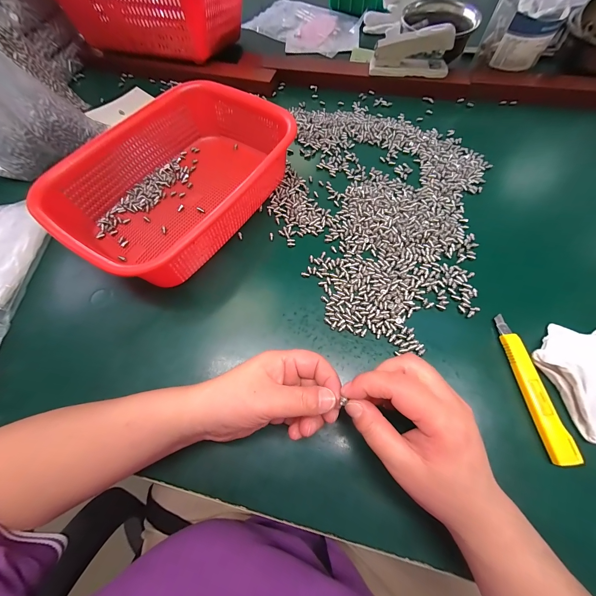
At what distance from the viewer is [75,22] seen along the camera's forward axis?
0.439 m

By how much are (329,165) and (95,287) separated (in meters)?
0.359

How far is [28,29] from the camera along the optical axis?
40.6 centimetres

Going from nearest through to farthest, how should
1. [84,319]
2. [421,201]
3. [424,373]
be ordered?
[424,373] → [84,319] → [421,201]

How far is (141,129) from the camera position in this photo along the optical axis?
0.338 m

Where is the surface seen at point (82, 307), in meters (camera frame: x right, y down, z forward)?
(-0.261, 0.011, 0.314)

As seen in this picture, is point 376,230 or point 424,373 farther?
point 376,230

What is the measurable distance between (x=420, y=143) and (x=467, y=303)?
10.31 inches

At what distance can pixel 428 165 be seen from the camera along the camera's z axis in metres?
0.367

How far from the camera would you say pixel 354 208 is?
34.1 centimetres

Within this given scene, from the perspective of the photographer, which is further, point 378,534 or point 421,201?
point 421,201

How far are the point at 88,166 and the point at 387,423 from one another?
0.424m

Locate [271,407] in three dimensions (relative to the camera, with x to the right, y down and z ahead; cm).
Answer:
(-1.9, 7.7, 18.3)

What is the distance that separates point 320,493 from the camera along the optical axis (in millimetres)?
224

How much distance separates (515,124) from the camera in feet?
1.844

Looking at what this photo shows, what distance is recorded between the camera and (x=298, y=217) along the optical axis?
1.115ft

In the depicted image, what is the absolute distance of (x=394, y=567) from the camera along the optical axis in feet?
1.200

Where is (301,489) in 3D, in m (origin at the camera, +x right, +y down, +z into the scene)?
(0.004, 0.168, 0.226)

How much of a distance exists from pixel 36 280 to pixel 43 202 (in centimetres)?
10.4

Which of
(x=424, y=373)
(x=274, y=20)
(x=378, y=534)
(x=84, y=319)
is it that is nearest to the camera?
(x=424, y=373)

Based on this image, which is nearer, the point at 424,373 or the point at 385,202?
the point at 424,373

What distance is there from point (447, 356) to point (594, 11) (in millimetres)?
620

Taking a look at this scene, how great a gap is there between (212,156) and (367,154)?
236 millimetres
